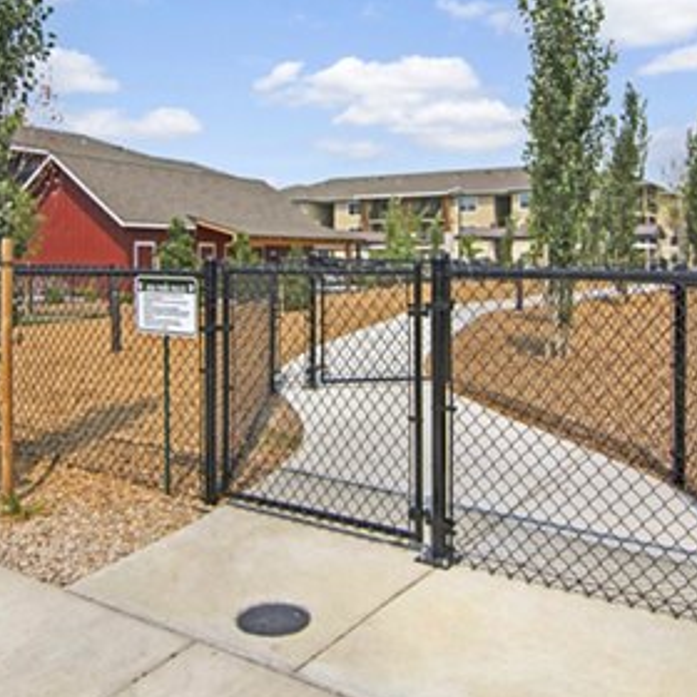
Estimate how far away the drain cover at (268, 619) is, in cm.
342.6
